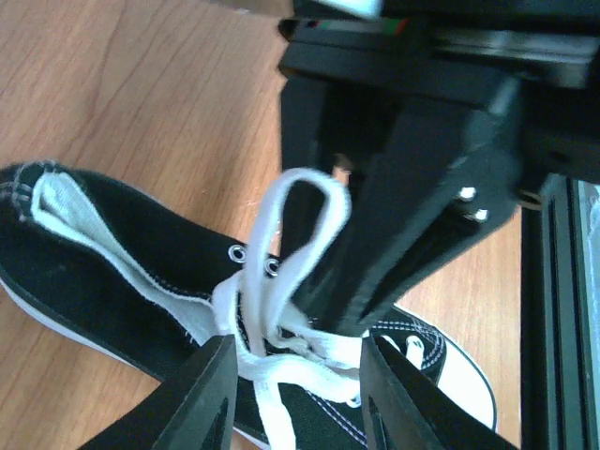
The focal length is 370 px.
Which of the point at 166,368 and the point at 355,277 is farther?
the point at 166,368

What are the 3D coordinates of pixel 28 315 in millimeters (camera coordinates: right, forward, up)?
(-111, 151, -37)

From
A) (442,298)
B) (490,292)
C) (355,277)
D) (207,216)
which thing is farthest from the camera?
(490,292)

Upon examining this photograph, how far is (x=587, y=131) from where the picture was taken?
89 mm

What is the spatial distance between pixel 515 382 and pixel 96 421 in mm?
263

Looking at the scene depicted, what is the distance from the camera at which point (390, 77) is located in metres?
0.088

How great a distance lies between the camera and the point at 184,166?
195 mm

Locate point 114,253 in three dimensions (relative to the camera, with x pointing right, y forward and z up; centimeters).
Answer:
(-6.3, 12.7, -0.9)

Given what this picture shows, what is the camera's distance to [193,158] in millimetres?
199

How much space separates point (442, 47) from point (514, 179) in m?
0.048

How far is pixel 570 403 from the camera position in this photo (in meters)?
0.278

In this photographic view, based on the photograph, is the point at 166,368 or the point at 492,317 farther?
the point at 492,317

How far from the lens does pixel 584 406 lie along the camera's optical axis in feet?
0.937

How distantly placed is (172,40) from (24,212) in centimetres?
14.8

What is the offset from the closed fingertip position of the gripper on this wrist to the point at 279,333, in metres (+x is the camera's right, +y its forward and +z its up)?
(-0.006, 0.016, 0.002)

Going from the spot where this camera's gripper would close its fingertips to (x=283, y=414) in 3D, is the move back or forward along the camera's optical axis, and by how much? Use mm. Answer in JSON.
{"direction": "forward", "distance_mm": 39}

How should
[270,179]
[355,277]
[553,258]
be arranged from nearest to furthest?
[355,277] → [270,179] → [553,258]

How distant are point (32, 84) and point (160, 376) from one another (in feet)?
0.491

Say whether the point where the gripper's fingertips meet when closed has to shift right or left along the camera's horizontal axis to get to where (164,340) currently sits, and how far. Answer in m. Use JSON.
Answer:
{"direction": "left", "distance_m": 0.050}

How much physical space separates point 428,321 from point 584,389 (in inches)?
6.60

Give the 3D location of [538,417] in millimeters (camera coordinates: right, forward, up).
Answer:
(176, 263, -138)

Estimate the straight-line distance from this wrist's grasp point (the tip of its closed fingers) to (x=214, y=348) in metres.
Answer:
0.024

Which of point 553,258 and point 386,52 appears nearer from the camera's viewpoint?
point 386,52

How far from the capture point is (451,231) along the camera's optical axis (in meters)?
0.119

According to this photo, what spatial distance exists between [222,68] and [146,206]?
0.381 ft

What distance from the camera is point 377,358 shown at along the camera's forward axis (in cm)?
8.0

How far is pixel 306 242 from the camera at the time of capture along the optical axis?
0.364 ft
